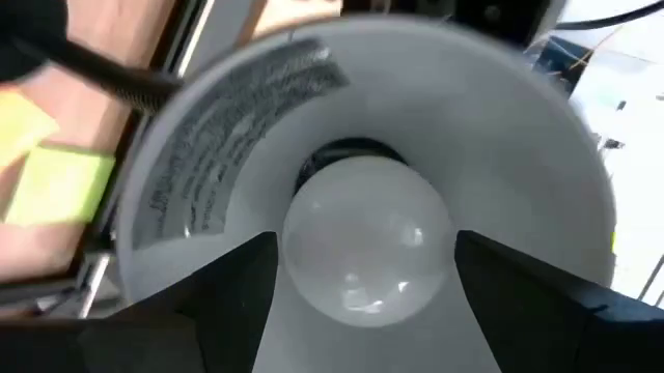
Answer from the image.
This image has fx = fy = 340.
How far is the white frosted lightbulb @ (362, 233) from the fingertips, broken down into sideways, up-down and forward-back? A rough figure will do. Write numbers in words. left by three millimetres, then up by four millimetres, then back by one millimetre
